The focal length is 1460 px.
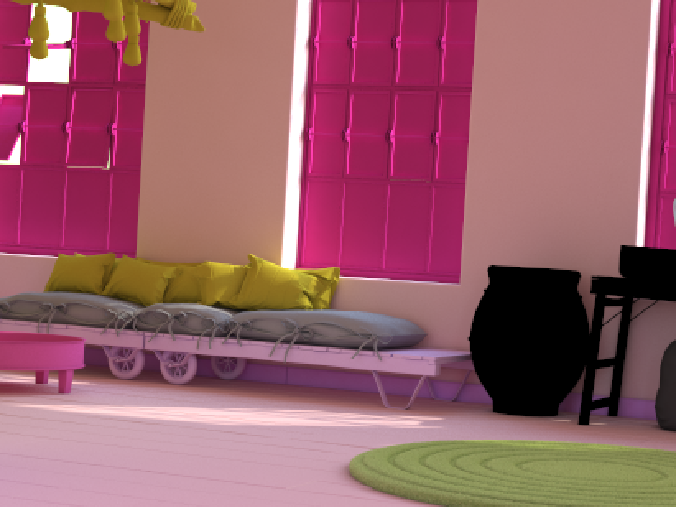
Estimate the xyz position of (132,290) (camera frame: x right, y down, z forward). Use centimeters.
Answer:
(-128, 24, 933)

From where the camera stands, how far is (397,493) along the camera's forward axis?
5.15 m

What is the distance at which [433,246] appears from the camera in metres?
9.22

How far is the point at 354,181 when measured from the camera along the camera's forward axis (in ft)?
31.1

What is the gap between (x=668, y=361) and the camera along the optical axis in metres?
7.77

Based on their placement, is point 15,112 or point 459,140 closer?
point 459,140

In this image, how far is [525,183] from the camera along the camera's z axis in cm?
873

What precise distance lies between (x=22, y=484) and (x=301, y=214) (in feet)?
15.7

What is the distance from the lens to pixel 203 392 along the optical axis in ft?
27.9

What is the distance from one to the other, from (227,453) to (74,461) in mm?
693

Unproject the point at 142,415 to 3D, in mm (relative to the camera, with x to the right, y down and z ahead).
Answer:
(-941, 788, 7197)

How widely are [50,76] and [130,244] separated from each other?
5746 millimetres

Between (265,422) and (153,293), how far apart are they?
7.46ft

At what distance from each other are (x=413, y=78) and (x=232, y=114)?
1217 mm

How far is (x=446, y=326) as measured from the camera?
8.92m

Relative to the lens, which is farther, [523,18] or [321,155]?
[321,155]

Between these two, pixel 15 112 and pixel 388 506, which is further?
pixel 15 112

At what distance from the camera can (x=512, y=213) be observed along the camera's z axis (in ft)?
28.7

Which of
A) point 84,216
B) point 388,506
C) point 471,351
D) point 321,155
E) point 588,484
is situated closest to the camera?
point 388,506

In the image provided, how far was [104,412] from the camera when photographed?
23.8 feet

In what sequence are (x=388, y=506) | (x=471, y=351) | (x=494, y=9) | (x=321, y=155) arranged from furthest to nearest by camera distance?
(x=321, y=155) > (x=494, y=9) > (x=471, y=351) > (x=388, y=506)

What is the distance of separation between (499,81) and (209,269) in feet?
6.95

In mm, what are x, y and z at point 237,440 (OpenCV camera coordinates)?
(-436, 820, 6461)
